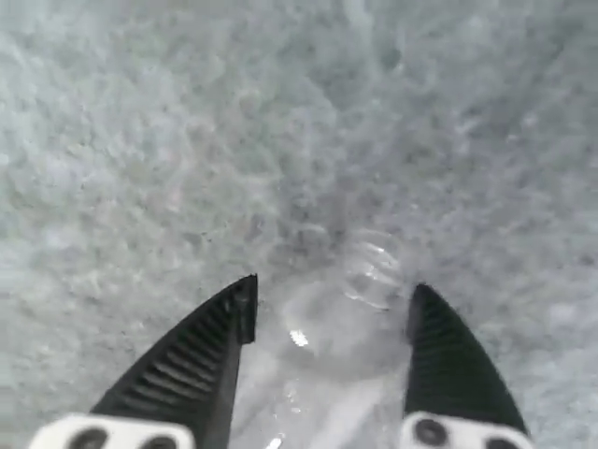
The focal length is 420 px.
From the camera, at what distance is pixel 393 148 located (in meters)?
0.117

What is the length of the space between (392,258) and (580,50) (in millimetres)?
74

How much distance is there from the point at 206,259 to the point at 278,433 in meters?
0.079

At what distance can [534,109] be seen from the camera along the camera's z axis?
4.36 inches

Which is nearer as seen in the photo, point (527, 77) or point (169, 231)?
point (527, 77)

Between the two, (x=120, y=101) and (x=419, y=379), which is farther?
(x=120, y=101)

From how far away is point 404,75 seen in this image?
0.108 metres

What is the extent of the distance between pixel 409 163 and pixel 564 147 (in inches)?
1.63

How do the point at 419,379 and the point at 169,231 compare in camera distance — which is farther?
the point at 169,231

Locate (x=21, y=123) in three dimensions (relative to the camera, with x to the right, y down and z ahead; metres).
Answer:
(-0.082, -0.029, 0.121)

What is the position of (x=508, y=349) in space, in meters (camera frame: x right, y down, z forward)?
(0.070, 0.043, 0.148)

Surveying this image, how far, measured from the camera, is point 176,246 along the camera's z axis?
0.444ft

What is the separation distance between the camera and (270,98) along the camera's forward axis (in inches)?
4.45

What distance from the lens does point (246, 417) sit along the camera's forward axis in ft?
0.538

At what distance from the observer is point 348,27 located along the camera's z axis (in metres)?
0.104

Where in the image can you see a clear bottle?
(369, 272)

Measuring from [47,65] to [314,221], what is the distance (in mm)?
85

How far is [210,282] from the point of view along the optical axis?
14.1cm
